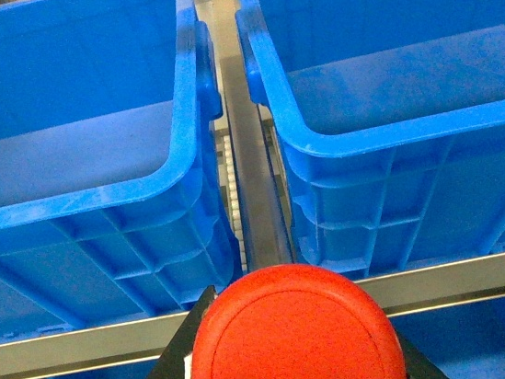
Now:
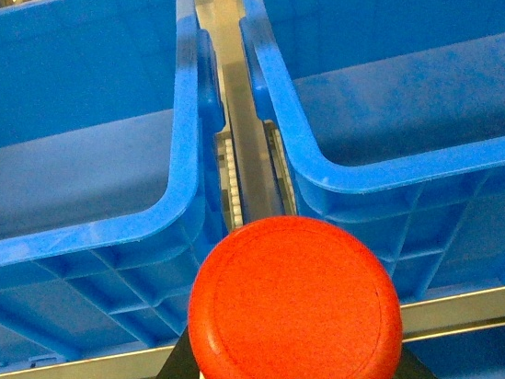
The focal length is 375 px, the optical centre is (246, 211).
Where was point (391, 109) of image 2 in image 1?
[380, 99]
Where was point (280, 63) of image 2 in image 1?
[271, 48]
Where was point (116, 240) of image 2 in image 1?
[123, 200]
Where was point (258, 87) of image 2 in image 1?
[251, 72]
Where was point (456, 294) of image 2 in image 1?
[435, 265]
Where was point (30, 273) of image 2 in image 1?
[45, 235]
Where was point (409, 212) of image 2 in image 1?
[385, 177]
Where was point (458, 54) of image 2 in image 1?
[444, 48]
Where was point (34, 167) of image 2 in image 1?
[39, 156]
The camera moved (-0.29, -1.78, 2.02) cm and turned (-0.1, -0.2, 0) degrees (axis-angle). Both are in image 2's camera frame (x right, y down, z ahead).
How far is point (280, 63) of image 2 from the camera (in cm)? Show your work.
Match in image 1: (271, 48)
Lens distortion: small
Corrected for the turn = (271, 48) rotated by (0.1, 0.2, 0) degrees = (272, 47)
Parallax in y = 47 - 63 = -16 px
Pixels from centre = 47 - 211 = -164 px
Depth = (focal length · move down - pixels from centre · move ahead) / parallax = (375 · (-1.78) - (-164) · 2.02) / (-16) = (-667.5 - (-331.28)) / (-16) = -336.22 / (-16) = 21.0 cm
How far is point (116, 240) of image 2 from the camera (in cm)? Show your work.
Match in image 1: (123, 200)
Lens distortion: small
Corrected for the turn = (123, 200) rotated by (0.1, 0.2, 0) degrees = (124, 199)
Parallax in y = 199 - 240 = -41 px
Pixels from centre = 199 - 211 = -12 px
Depth = (focal length · move down - pixels from centre · move ahead) / parallax = (375 · (-1.78) - (-12) · 2.02) / (-41) = (-667.5 - (-24.24)) / (-41) = -643.26 / (-41) = 15.7 cm
